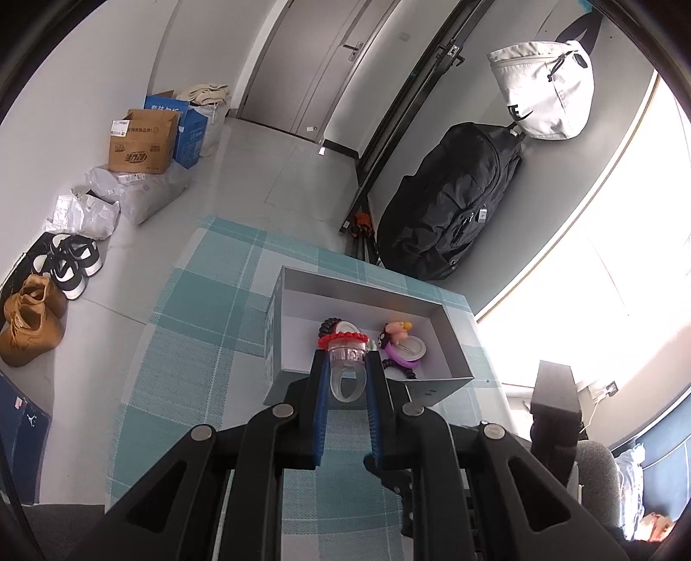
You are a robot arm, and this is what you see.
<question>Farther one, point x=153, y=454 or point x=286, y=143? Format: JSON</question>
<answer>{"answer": "point x=286, y=143"}</answer>
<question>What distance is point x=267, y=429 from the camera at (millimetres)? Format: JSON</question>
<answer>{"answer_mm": 69}</answer>
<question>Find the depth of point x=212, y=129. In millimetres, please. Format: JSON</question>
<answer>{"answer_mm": 1110}</answer>
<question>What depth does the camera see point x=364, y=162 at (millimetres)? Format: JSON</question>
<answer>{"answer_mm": 2068}</answer>
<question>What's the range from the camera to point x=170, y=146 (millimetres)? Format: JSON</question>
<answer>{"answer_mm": 758}</answer>
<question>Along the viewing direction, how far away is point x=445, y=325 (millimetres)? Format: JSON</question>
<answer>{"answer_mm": 276}</answer>
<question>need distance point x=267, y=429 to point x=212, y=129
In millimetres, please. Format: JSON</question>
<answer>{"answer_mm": 1563}</answer>
